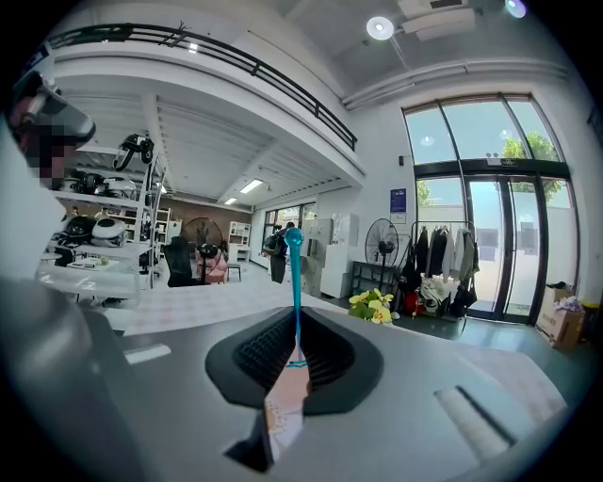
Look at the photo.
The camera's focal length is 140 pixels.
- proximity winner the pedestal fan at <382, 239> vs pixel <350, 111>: pedestal fan at <382, 239>
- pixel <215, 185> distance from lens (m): 4.15
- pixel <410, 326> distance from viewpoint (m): 1.44
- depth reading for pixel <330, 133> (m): 1.90
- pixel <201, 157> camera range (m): 2.44
